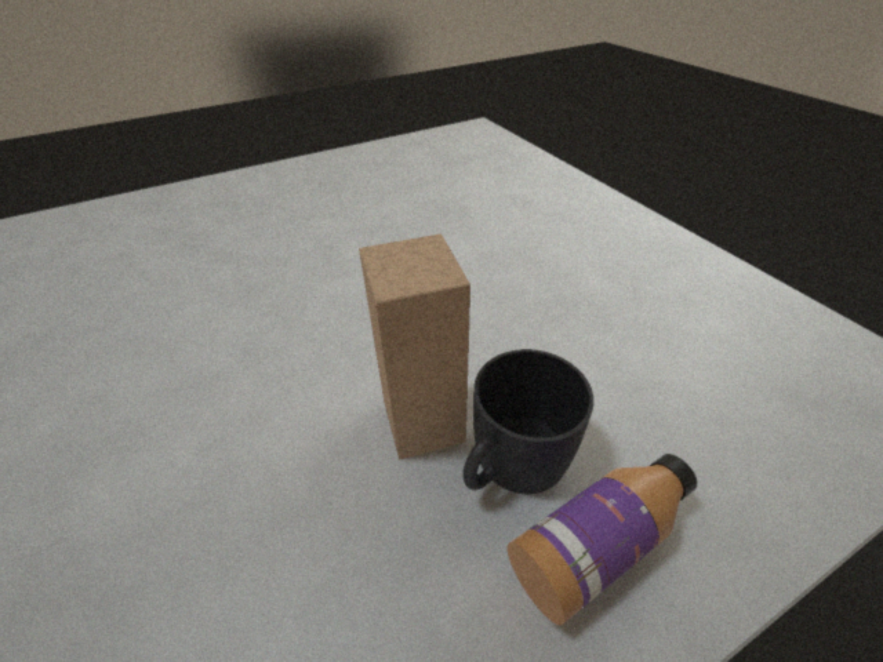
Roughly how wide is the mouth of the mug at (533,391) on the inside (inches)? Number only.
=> 3.1
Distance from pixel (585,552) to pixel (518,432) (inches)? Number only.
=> 5.1
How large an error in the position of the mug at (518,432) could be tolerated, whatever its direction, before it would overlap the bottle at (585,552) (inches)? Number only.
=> 0.8
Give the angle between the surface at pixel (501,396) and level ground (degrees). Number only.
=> 86
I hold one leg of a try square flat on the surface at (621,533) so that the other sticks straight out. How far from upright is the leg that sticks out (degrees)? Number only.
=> 28
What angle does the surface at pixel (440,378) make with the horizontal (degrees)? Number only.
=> 90
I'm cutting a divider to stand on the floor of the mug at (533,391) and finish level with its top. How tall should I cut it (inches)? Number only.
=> 3.0
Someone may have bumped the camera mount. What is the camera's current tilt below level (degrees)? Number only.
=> 43
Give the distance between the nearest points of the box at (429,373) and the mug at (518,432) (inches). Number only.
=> 0.2
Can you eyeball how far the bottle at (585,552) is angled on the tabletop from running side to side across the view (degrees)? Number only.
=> 32
